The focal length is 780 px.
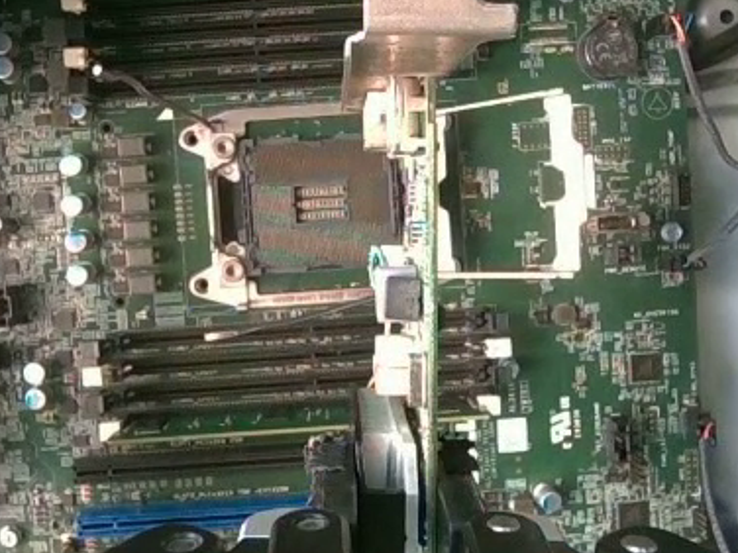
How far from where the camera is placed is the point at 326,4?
0.941 ft

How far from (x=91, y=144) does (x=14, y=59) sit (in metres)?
0.043

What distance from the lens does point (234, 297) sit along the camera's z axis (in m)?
0.293

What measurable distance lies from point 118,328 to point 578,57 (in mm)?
204

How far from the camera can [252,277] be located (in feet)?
0.965

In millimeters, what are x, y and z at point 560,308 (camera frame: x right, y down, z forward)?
(73, 12, 300)

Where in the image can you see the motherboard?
(587,253)

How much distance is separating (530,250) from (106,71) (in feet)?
0.571

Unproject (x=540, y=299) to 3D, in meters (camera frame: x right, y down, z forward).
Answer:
(0.066, 0.008, 0.301)

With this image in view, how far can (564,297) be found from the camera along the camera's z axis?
11.85 inches

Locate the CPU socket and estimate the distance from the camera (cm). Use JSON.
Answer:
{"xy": [291, 204], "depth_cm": 29.1}

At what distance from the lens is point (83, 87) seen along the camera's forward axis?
0.891ft

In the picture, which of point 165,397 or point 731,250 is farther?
point 731,250

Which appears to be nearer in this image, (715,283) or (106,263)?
(106,263)

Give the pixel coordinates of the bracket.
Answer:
(411, 18)

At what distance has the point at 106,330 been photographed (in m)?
0.294

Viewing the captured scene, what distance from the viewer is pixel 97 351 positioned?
0.910 ft

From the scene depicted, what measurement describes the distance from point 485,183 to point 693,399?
4.62 inches

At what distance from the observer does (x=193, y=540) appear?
0.341ft
